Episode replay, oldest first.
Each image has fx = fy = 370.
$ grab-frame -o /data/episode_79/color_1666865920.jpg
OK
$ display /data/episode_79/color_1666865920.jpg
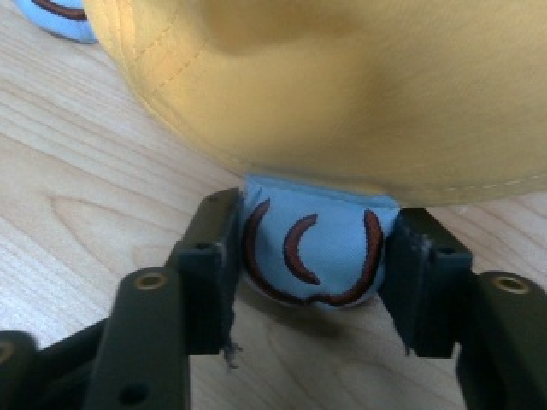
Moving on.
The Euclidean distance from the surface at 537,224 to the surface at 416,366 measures 6.3 centimetres.
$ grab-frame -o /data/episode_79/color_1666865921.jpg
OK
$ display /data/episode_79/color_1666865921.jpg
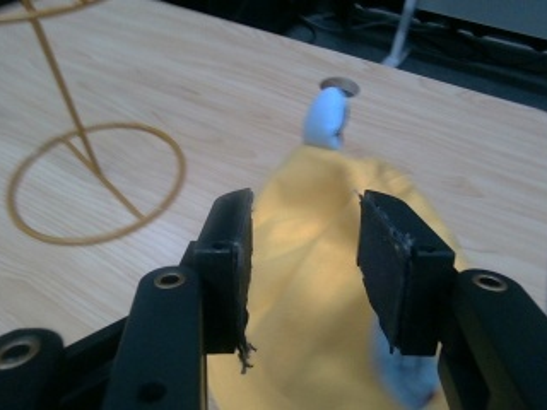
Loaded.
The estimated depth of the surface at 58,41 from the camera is 52.3 centimetres.
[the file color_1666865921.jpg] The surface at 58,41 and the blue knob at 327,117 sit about 50.9 centimetres from each other.
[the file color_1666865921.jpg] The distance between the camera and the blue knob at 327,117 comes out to 18.8 centimetres.
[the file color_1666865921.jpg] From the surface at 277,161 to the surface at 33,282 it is 23.5 centimetres.
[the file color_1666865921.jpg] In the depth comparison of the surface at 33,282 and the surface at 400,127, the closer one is the surface at 33,282.
